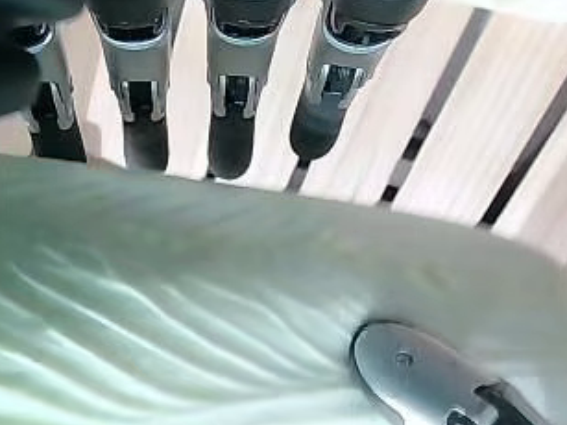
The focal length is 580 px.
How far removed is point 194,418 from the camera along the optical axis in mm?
124

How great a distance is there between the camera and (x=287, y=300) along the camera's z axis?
0.465 ft

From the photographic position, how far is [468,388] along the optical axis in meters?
0.143

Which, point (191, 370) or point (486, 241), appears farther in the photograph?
point (486, 241)

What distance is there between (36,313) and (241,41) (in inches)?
2.98

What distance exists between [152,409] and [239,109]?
8.2 centimetres

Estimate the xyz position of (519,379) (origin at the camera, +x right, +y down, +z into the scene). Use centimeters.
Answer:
(6.6, 4.8, 17.3)

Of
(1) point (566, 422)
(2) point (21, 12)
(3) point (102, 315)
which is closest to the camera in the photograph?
(2) point (21, 12)

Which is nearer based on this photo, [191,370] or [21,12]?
[21,12]

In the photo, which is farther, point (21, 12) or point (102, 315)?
point (102, 315)

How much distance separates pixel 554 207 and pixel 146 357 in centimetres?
45.6

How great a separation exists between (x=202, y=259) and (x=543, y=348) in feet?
0.348

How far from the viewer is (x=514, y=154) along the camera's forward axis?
0.511 m

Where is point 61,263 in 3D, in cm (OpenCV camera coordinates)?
(-4.6, 1.0, 11.8)

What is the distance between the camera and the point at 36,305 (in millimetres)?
112

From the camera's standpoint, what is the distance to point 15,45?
0.202 ft

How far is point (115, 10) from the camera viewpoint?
12.2cm

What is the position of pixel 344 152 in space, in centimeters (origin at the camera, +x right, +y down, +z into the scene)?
(5.1, -5.0, 55.0)

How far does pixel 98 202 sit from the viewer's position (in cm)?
13.2

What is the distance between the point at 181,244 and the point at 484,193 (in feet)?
1.412

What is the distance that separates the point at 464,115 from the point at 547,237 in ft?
0.387

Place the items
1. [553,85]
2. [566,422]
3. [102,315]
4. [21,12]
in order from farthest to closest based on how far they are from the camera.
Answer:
[553,85] > [566,422] > [102,315] > [21,12]

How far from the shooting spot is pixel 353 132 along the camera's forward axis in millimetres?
545
